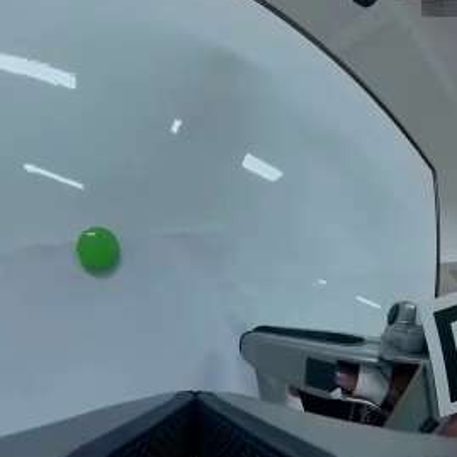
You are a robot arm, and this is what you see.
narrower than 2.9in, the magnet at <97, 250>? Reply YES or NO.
YES

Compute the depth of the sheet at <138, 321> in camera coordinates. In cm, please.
19.1cm

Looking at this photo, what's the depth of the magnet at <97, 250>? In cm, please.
17.6cm

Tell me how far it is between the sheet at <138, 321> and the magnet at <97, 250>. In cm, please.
6.2cm

